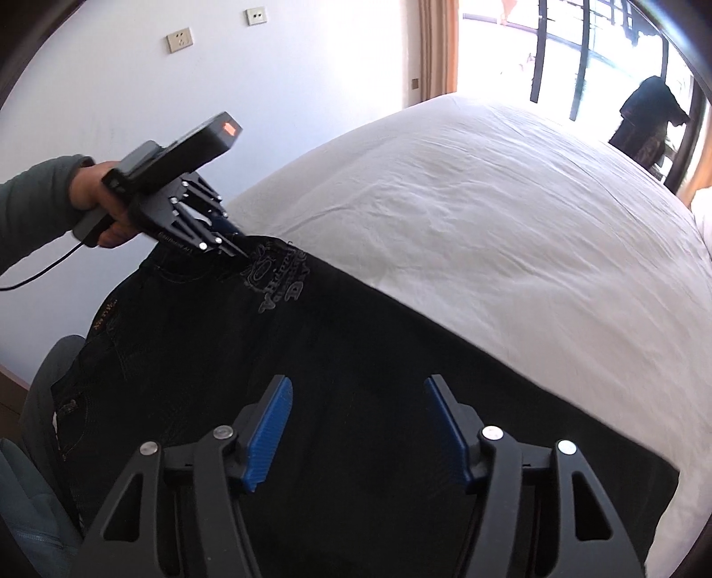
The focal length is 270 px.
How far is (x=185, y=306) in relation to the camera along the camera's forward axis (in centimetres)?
23.4

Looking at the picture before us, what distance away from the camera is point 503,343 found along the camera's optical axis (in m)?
0.22

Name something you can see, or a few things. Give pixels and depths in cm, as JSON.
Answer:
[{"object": "pants", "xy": [312, 356], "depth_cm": 21.3}]

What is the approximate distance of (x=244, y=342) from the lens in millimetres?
217

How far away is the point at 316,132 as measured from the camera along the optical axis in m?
1.22

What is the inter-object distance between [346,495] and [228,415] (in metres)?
0.11

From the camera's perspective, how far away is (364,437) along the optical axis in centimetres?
18.2

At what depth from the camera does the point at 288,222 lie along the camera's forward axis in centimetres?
31.6

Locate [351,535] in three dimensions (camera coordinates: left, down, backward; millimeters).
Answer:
(3, 155, -140)

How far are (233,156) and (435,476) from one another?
124.1 centimetres

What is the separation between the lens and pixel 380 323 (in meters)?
0.23

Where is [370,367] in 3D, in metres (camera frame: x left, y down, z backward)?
(-0.011, 0.046, -0.208)

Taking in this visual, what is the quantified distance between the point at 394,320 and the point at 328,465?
0.13 m

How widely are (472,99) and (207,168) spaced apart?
3.291ft

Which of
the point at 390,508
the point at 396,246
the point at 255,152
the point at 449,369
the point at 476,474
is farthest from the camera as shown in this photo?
the point at 255,152

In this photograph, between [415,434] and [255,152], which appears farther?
[255,152]

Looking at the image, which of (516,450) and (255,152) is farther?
(255,152)

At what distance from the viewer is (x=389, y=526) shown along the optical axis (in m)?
0.15
